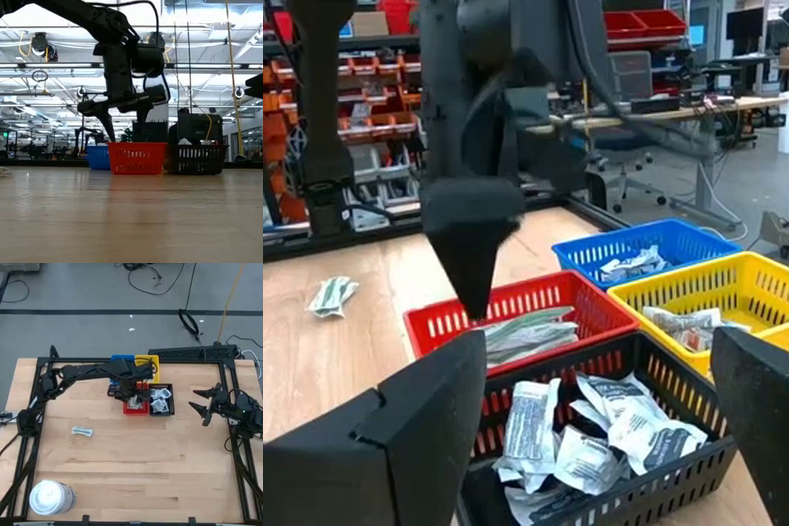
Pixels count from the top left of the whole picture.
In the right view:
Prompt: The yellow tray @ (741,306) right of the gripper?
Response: Yes.

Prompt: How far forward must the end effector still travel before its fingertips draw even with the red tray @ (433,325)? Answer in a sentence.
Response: Measured along the approach axis, the fingertips are short of the red tray @ (433,325) by 9.7 in.

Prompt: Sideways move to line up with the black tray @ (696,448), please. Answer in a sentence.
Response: I need to move sideways to line up with the black tray @ (696,448), and the move is 2.7 in right.

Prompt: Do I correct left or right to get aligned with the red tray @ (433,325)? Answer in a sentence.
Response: To line up with the red tray @ (433,325), the gripper must shift left.

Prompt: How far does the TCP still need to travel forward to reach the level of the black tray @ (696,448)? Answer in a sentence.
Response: The forward distance from the fingertips along the tool axis to the black tray @ (696,448) is 4.4 in.

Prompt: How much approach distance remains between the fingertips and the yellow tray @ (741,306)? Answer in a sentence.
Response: The approach-axis offset between the TCP and the yellow tray @ (741,306) is 11.7 in.

